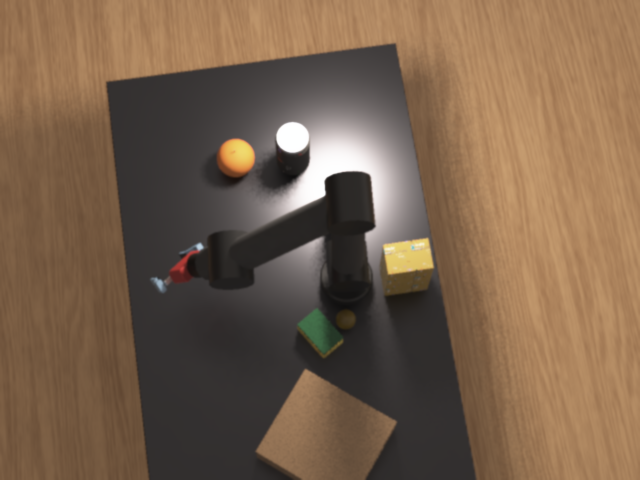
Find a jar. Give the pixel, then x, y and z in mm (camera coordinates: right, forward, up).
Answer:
(292,148), at (-60, 2784, 198)

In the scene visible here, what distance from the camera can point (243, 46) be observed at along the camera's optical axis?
3.716 metres

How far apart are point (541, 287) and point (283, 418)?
3.626ft

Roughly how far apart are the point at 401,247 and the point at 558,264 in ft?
3.168

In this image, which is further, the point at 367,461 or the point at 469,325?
the point at 469,325

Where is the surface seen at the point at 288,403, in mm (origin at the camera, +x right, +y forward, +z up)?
(-66, 2671, -340)

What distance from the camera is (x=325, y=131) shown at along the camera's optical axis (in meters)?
2.945

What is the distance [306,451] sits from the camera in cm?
264.1

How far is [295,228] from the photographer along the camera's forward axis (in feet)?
7.814

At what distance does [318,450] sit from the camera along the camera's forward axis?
8.666 ft

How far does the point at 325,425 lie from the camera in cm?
265.7

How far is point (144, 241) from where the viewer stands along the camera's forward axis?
2.861 metres

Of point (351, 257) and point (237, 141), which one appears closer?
point (351, 257)

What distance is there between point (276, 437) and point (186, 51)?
1.456m

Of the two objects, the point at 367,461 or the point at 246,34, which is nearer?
the point at 367,461

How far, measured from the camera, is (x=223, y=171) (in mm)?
2871

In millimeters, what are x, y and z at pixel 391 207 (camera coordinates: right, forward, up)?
(161, 2889, 73)

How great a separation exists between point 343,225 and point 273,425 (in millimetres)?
550
